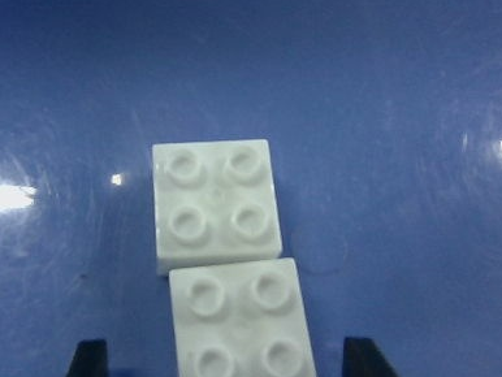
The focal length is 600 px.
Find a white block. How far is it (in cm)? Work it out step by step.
Position in the image: (242, 337)
Opposite edges: (176, 339), (305, 326)
Span in the image = √((305 - 176)² + (339 - 326)²) = 130 px
Actual span ≈ 3.2 cm
Distance from the camera = focal length · actual span / span in the image = 600 · 3.2 / 130 = 14.8 cm
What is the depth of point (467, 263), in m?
0.17
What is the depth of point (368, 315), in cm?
16.7
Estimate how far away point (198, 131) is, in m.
0.19
